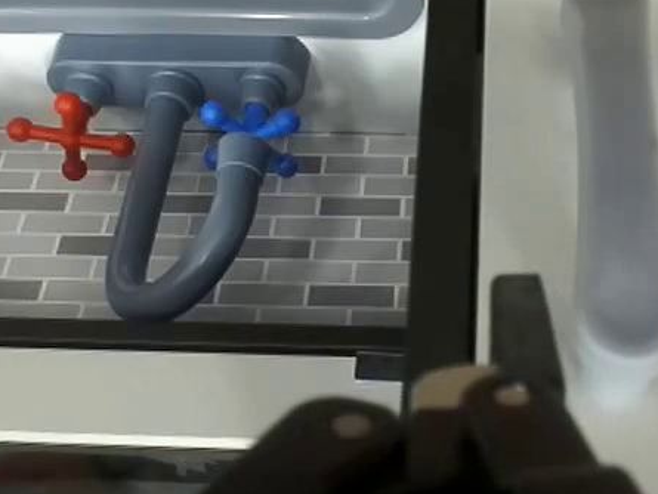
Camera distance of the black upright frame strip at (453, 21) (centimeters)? It's about 26.4cm away.
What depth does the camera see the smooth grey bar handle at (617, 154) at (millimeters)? 197mm.
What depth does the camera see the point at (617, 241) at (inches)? 7.3in, roughly.
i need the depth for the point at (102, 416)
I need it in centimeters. Its depth is about 38.2cm.
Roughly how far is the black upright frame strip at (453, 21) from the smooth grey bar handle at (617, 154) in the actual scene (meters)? Just about 0.080m.
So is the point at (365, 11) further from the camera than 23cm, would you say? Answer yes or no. yes
